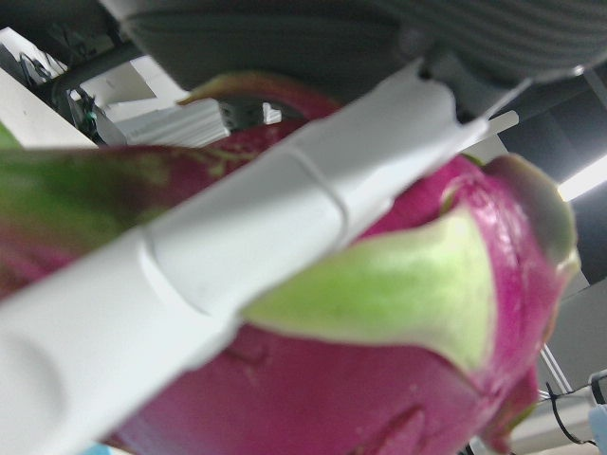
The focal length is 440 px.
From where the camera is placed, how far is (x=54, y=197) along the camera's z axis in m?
0.076

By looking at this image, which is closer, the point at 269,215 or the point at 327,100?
the point at 269,215

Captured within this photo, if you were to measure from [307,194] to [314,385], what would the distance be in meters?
0.036

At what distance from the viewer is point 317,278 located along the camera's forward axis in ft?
0.226

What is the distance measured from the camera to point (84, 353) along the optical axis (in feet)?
0.176

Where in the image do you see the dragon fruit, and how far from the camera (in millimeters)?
(380, 378), 79 millimeters

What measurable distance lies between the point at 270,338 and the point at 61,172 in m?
0.048

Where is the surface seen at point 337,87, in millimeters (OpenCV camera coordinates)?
(7, -30, 95)

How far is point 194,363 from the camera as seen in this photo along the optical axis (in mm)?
68

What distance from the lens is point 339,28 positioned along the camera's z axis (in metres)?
0.080

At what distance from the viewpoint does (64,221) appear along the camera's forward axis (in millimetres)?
76

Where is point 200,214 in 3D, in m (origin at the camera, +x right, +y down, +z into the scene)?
(-0.015, -0.002, 0.062)

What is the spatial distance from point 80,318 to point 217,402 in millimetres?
34

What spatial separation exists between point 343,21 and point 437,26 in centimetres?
2.0

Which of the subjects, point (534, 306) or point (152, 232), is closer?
point (152, 232)

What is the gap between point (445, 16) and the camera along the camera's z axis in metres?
0.065

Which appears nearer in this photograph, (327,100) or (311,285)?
(311,285)

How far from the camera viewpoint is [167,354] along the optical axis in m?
0.058
